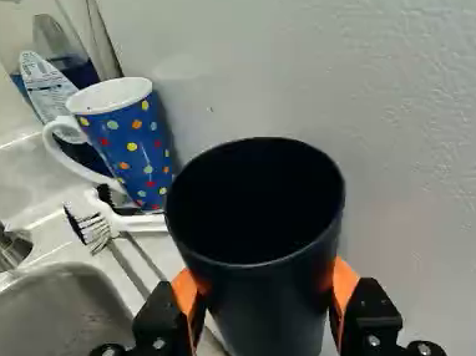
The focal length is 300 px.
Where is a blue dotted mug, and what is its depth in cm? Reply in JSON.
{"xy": [117, 111], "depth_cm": 28.9}
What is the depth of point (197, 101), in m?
0.277
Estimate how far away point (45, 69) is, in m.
0.315
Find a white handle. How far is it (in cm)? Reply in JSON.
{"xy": [61, 121], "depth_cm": 31.5}
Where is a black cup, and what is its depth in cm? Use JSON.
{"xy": [256, 204], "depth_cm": 16.8}
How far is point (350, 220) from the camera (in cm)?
20.0
